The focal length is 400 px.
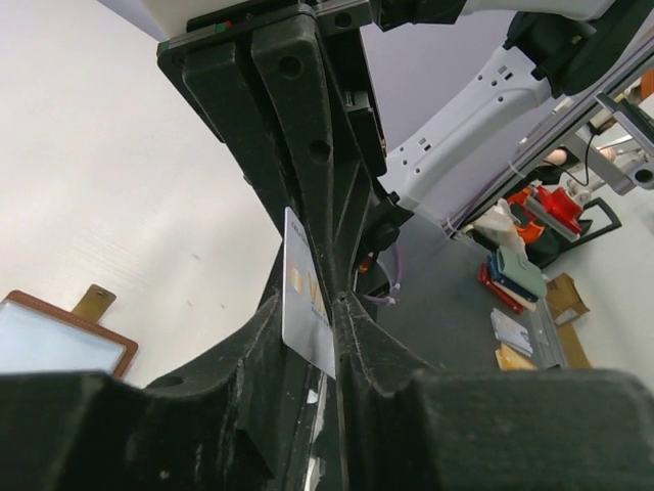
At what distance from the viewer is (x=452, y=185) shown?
77.9 centimetres

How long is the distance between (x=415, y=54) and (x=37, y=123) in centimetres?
54.5

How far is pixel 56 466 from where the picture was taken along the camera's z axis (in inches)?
1.16

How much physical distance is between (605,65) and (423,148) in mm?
184

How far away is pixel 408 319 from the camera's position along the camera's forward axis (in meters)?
0.59

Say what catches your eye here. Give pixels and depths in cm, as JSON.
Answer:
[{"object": "silver card", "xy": [307, 312], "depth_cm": 15.2}]

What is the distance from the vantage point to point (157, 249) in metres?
0.43

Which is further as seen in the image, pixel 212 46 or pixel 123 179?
pixel 123 179

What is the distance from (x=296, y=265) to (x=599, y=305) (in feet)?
7.52

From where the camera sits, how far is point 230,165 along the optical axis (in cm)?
58.4

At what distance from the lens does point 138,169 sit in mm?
481

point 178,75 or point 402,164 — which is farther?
point 402,164

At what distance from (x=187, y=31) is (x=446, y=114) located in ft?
1.16

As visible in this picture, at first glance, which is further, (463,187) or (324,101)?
(463,187)

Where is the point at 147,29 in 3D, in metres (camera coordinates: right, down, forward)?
(-0.313, -0.380, 0.681)

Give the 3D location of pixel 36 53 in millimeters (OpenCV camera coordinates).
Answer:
(-372, -250, 503)

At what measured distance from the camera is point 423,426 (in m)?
0.03

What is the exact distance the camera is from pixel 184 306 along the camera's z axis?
40.5 centimetres
